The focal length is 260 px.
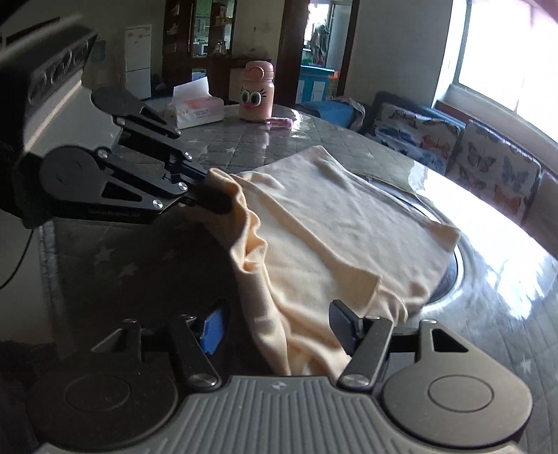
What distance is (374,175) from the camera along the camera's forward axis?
43.2cm

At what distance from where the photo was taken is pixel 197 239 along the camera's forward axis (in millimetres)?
253

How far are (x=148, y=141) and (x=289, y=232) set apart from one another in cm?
15.9

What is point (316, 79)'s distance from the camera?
3084 mm

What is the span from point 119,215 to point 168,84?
4972mm

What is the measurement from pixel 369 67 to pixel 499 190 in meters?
1.408

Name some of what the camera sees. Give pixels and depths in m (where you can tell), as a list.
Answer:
- quilted table (104, 258): 0.219 m
- round inset ring (453, 275)
- tissue pack (195, 106): 0.499 m
- cream shirt (334, 223): 0.305 m
- pink bottle (257, 93): 0.529 m

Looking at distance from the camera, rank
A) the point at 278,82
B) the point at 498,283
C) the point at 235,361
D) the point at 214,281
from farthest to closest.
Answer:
the point at 278,82, the point at 498,283, the point at 214,281, the point at 235,361

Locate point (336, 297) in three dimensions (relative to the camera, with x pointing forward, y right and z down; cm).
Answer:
(21.2, 4.8, 4.6)

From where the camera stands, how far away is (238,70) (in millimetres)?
2666

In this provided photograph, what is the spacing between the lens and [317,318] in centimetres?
18.7

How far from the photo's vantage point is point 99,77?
2995mm

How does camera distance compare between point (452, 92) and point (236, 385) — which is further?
point (452, 92)

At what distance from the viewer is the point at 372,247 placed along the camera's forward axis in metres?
0.281

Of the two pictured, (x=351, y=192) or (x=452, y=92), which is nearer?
(x=351, y=192)

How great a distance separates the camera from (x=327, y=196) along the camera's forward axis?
353 mm

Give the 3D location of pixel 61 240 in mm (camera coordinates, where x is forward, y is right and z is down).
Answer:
(226, -258, -2)

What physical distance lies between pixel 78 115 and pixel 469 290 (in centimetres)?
41.6
